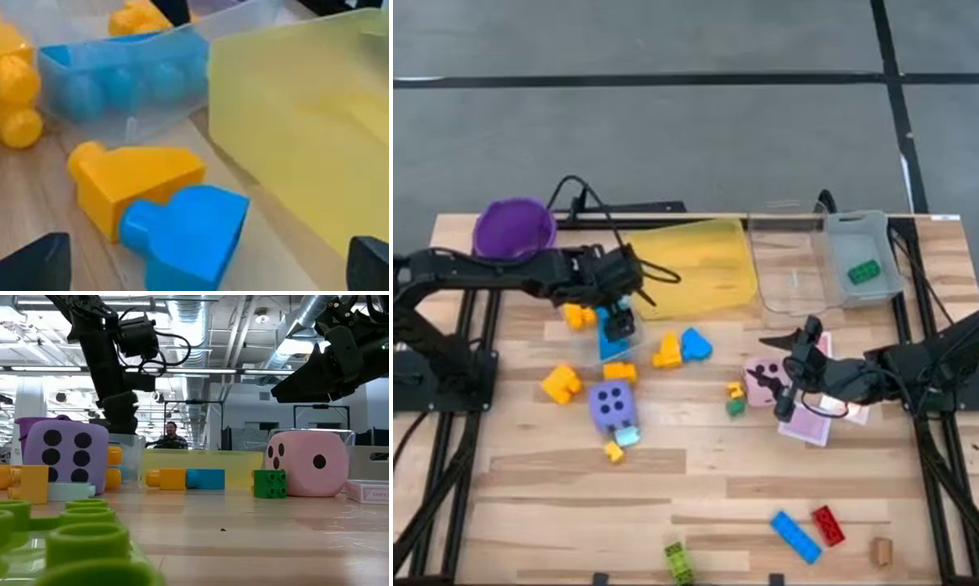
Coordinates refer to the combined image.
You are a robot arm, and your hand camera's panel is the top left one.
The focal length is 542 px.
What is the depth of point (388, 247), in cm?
9.9
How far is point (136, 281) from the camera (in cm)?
27.6
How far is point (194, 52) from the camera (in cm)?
36.9
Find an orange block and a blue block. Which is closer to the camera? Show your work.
Orange block: pixel (126, 179), depth ~ 29.0 cm
Blue block: pixel (186, 248), depth ~ 25.6 cm
Depths: 25.6 < 29.0
Answer: blue block
